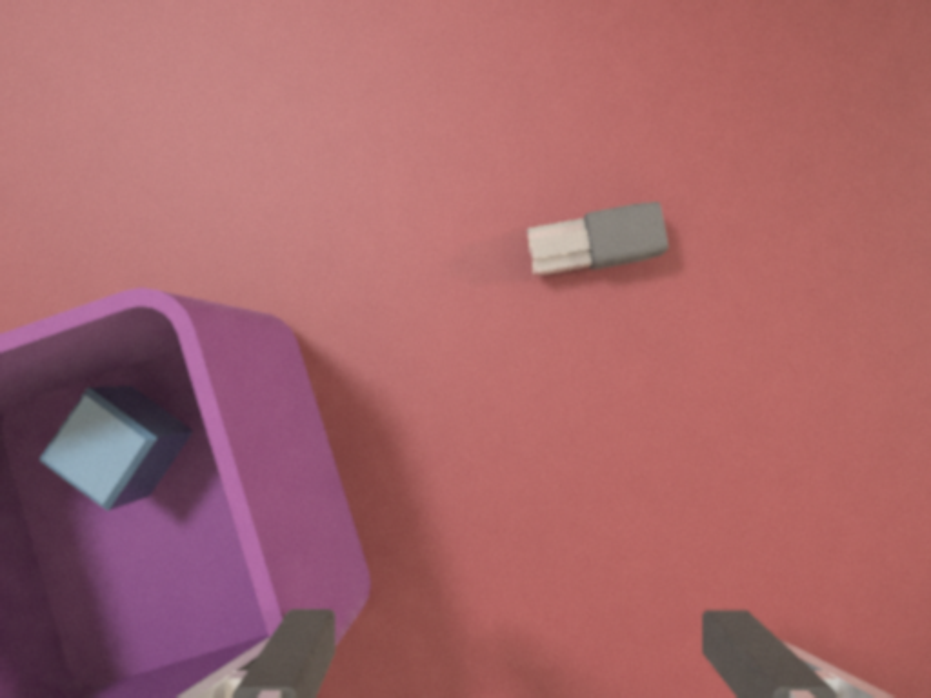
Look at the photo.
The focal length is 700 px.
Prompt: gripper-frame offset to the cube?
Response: left: 3.8 in, up: 1.1 in, forward: 1.7 in

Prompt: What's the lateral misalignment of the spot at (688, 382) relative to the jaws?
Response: right: 2.0 in

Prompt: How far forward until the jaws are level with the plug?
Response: ~1.8 in

